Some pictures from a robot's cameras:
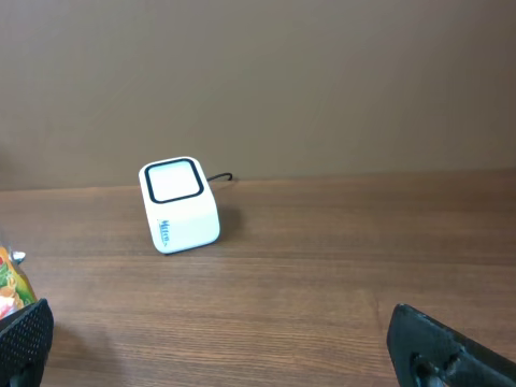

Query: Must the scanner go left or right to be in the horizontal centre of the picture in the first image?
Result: Right.
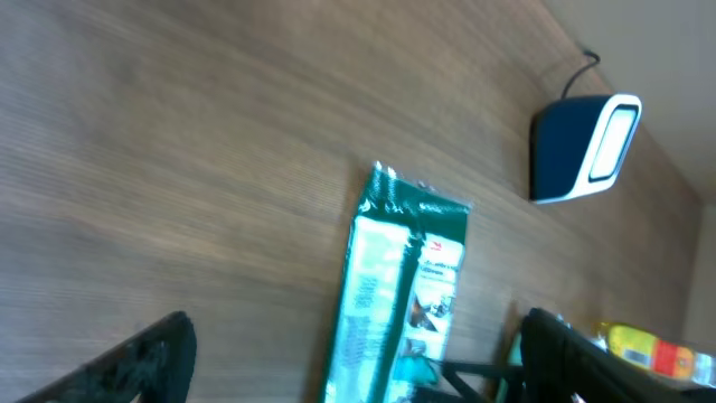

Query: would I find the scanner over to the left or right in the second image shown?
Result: Right.
